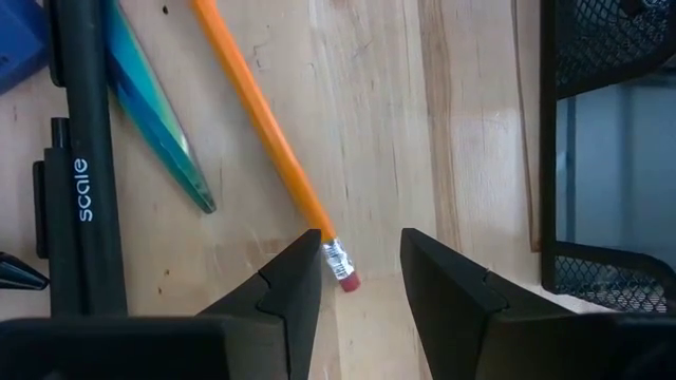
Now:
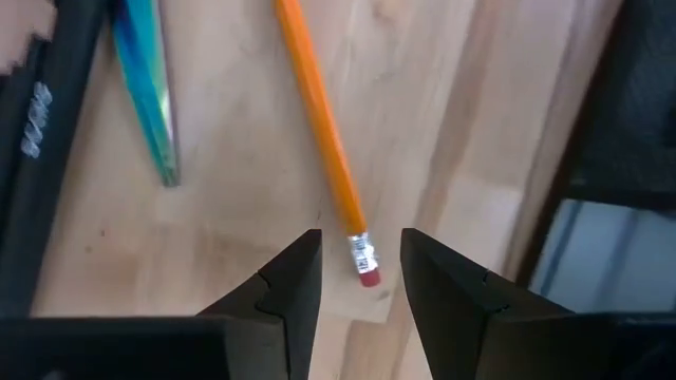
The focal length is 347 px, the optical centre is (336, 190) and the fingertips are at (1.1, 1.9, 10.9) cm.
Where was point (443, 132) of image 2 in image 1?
[428, 81]
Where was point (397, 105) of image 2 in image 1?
[380, 70]
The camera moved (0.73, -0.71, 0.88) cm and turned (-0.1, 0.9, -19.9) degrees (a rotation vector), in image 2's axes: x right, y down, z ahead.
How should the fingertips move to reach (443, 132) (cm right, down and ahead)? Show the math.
Match in image 1: (428, 81)
Lens distortion: small
Without the rotation = (428, 81) rotated by (0.1, -0.9, 19.9) degrees = (454, 118)
Shift in y = 118 - 132 = -14 px
Pixels from centre = 118 - 190 = -72 px
Depth = (focal length * move down - pixels from centre * move ahead) / shift = (347 * (-0.71) - (-72) * 0.88) / (-14) = (-246.37 - (-63.36)) / (-14) = -183.01 / (-14) = 13.1 cm
Right of the camera = (x - centre x) * depth / focal length = (443 - 336) * 13.1 / 347 = 4.0 cm
Down from the camera = (y - centre y) * depth / focal length = (132 - 190) * 13.1 / 347 = -2.2 cm
Offset = (right, down, depth) - fingertips = (4.0, -2.2, 13.1) - (1.1, 1.9, 10.9) = (2.9, -4.1, 2.2) cm
Between the fingers? no
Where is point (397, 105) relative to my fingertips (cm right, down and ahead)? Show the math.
Match in image 1: (380, 70)
Lens distortion: small
Without the rotation = (380, 70) rotated by (0.1, -0.9, 19.9) degrees = (413, 91)
Shift in x = 413 - 397 = 16 px
Pixels from centre = 413 - 336 = 77 px
Depth = (focal length * move right - pixels from centre * move ahead) / shift = (347 * 0.73 - 77 * 0.88) / 16 = (253.31 - 67.76) / 16 = 185.55 / 16 = 11.6 cm
Right of the camera = (x - centre x) * depth / focal length = (397 - 336) * 11.6 / 347 = 2.0 cm
Down from the camera = (y - centre y) * depth / focal length = (105 - 190) * 11.6 / 347 = -2.8 cm
Offset = (right, down, depth) - fingertips = (2.0, -2.8, 11.6) - (1.1, 1.9, 10.9) = (0.9, -4.7, 0.7) cm
Between the fingers? no
